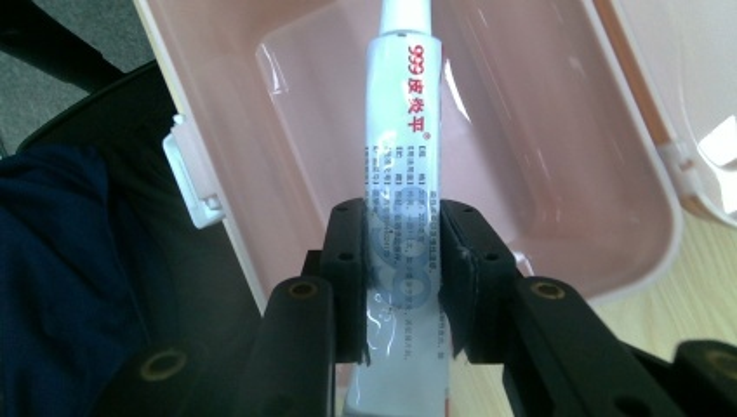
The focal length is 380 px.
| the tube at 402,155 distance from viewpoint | 9.7 centimeters |
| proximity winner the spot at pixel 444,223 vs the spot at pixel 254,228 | the spot at pixel 444,223 |
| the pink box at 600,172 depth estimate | 18.4 centimeters |
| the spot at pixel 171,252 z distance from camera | 34.9 centimeters |
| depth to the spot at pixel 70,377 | 30.0 centimeters |
